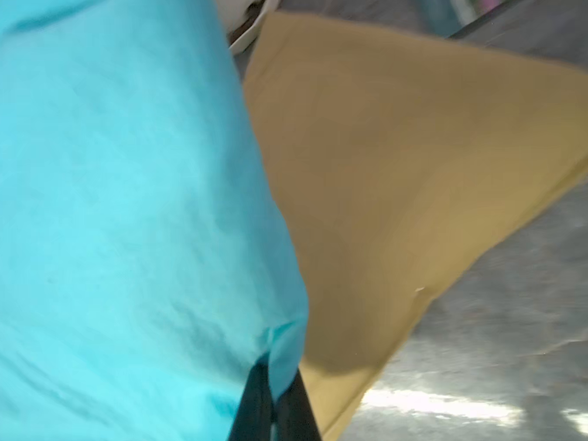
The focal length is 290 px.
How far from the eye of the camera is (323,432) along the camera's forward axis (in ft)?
0.882

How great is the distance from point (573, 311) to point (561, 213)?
0.058 m

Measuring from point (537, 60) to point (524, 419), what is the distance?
223 millimetres

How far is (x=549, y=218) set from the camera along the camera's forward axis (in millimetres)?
207

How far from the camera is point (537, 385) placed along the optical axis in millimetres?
212

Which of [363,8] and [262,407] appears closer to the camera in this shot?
[262,407]

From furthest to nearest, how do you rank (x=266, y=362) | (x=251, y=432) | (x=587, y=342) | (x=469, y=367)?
(x=469, y=367) > (x=587, y=342) > (x=266, y=362) > (x=251, y=432)

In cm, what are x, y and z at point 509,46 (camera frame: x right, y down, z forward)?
(14.4, -11.0, 21.4)

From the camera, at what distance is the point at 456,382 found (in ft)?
0.767

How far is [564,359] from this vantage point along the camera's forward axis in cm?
20.6

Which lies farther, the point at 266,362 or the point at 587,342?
the point at 587,342

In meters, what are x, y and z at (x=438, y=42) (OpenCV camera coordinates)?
(0.106, -0.124, 0.231)

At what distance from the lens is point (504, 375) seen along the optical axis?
220 mm

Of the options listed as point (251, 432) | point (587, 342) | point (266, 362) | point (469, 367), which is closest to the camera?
point (251, 432)

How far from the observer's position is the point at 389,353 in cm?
24.8

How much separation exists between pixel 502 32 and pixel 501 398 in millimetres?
238

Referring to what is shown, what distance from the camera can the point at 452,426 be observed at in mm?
236

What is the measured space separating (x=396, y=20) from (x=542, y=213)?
172mm

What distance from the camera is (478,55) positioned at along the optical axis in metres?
0.220

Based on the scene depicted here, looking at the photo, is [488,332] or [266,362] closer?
[266,362]

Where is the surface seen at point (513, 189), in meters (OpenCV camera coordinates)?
(0.145, -0.019, 0.212)

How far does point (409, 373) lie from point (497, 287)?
92 mm
